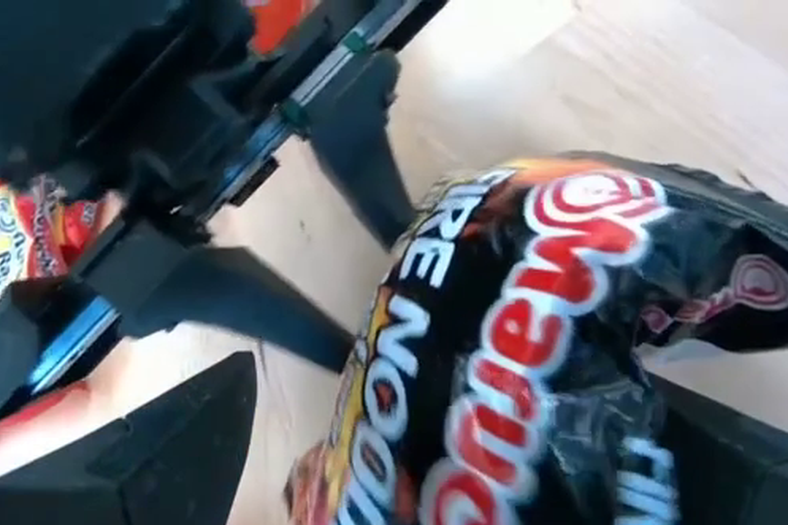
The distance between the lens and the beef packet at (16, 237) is 26.6 cm.
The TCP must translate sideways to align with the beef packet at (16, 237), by 19.0 cm to the left.
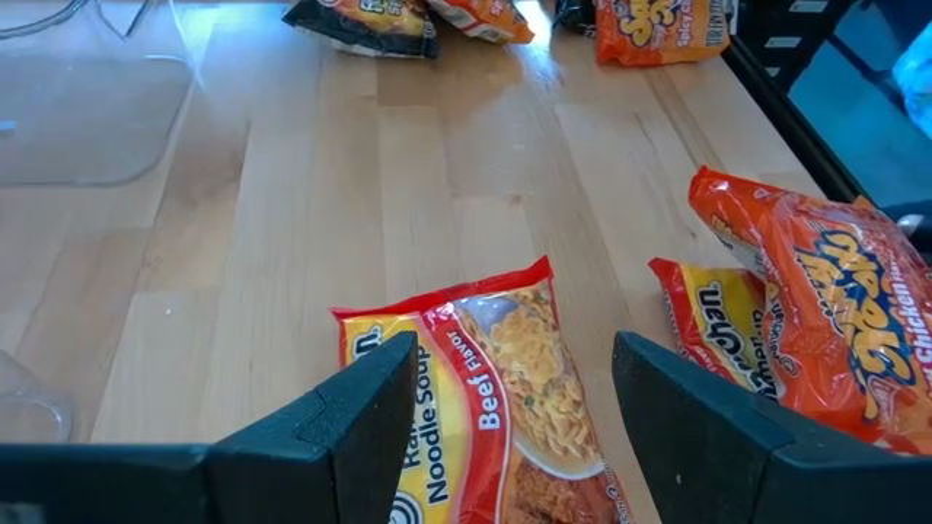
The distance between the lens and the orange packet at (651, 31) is 41.2 cm.
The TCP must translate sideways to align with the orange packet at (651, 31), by 14.8 cm to the right.
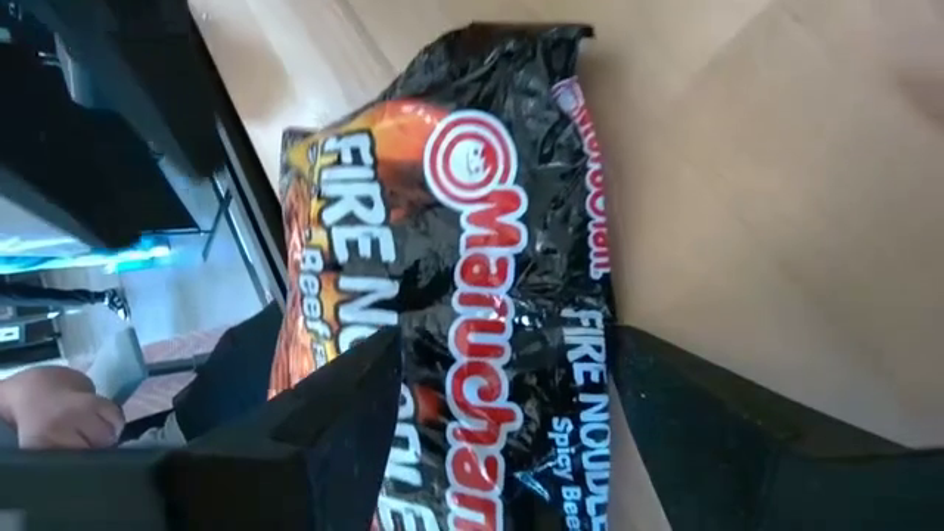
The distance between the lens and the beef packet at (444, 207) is 10.2 cm.
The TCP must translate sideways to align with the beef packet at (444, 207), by 1.6 cm to the left.
